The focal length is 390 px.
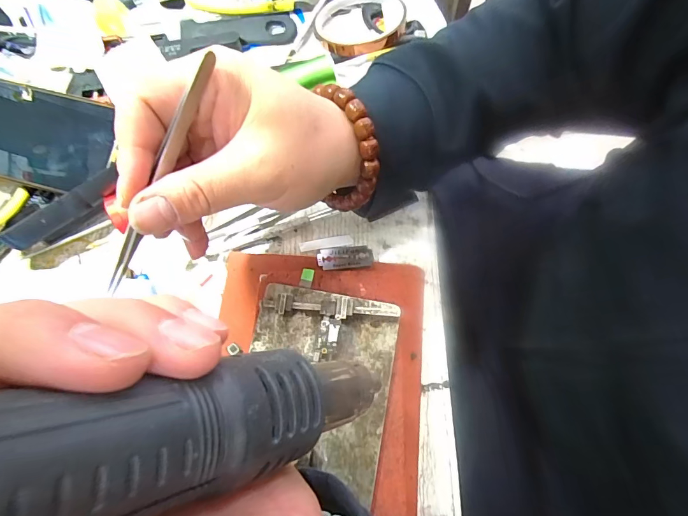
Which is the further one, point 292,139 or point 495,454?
point 495,454

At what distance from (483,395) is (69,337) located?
1.450ft

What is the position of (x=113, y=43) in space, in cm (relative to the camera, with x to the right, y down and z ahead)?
(-21.7, -20.3, 36.6)

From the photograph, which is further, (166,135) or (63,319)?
(166,135)

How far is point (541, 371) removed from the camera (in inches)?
13.05

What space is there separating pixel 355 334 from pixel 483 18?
0.815 ft

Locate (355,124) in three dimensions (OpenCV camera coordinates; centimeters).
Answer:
(0.7, -7.4, 21.5)

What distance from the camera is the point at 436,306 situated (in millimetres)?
288

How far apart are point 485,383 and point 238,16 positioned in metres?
0.47

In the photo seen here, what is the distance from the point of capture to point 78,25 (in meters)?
0.38

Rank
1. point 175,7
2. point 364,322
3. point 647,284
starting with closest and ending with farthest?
point 647,284 → point 364,322 → point 175,7

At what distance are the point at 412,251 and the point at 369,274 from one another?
56 mm

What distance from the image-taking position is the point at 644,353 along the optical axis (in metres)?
0.19

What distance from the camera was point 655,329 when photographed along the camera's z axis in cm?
18.5

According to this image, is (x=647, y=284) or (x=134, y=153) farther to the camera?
(x=647, y=284)

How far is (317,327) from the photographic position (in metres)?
0.25

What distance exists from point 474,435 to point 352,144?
13.95 inches

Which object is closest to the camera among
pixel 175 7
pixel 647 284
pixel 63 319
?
pixel 63 319

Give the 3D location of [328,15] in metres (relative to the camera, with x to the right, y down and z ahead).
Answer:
(-0.016, -0.245, 0.392)

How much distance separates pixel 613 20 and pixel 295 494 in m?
0.31

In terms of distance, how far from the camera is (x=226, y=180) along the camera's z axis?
0.588 feet

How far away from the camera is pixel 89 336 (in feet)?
0.27

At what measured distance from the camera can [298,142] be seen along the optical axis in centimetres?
18.9
